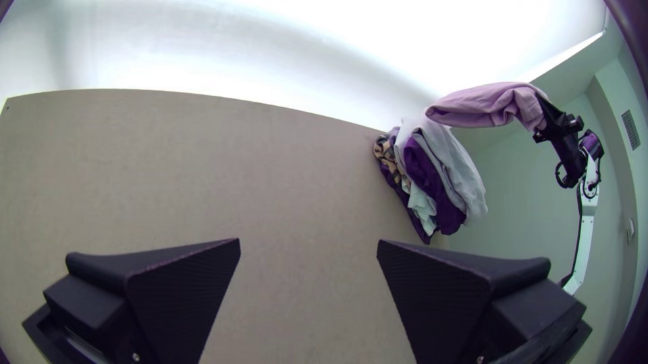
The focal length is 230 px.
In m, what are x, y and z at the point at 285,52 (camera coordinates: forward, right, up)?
(0.417, -0.046, 0.274)

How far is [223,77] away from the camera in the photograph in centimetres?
42.5

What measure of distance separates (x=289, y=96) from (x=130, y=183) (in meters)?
0.38

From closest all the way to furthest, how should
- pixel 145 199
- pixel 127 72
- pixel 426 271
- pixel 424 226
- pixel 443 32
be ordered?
pixel 426 271 < pixel 145 199 < pixel 127 72 < pixel 443 32 < pixel 424 226

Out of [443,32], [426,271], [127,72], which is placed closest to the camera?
[426,271]

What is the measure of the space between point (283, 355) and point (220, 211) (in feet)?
0.80

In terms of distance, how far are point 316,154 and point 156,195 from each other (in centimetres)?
31.1

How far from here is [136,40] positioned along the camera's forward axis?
0.26 meters

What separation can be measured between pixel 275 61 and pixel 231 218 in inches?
12.98

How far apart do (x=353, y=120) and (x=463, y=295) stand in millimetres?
598

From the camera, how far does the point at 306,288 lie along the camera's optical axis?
35.3 cm

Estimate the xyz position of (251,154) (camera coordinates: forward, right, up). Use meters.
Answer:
(0.387, -0.096, 0.054)

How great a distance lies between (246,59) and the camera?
1.343 feet

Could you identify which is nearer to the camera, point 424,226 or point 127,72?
point 127,72

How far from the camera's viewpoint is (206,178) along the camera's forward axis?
0.33 metres

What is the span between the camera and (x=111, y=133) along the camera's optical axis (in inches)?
10.02

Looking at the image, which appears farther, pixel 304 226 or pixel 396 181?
pixel 396 181

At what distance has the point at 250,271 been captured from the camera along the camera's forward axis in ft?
1.03

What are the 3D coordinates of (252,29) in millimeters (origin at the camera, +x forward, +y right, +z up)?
(343, -101, 284)

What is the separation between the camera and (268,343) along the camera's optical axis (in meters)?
0.28

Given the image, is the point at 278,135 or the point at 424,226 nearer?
the point at 278,135

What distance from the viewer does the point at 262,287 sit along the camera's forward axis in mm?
315

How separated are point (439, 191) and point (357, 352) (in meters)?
0.40
